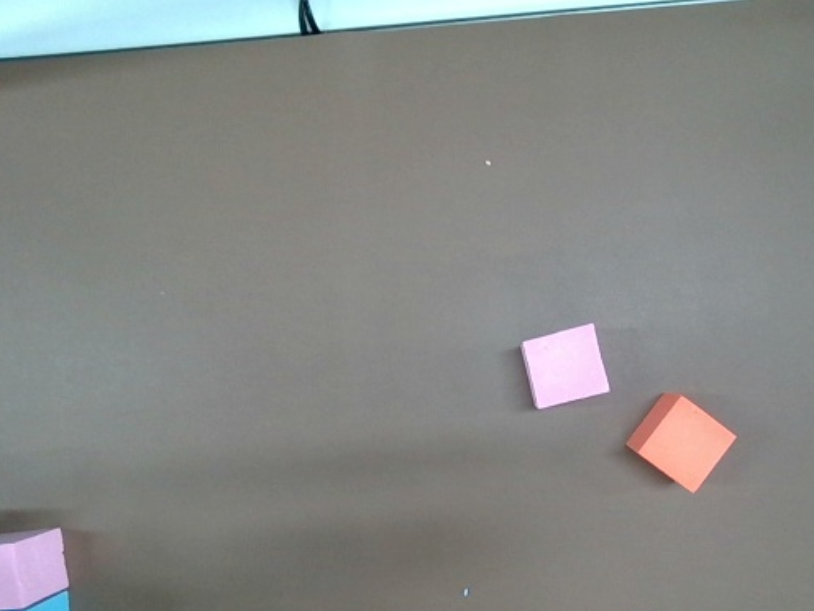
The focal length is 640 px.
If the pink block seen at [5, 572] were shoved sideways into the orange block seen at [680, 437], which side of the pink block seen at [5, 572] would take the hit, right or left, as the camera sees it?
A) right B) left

A)

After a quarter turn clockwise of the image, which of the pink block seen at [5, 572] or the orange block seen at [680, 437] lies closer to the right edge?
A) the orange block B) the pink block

A)

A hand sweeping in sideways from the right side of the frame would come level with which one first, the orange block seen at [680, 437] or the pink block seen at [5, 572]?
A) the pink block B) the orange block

B)

